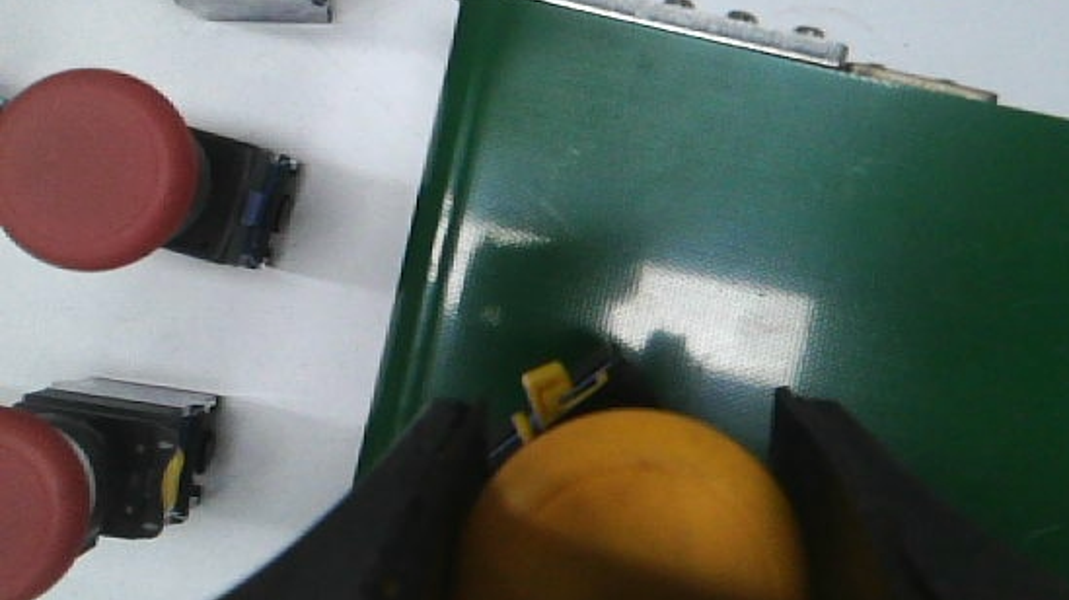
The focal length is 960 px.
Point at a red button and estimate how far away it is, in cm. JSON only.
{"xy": [102, 160], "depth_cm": 18.0}
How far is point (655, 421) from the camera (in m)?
0.111
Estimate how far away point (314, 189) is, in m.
0.257
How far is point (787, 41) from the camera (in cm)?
19.4
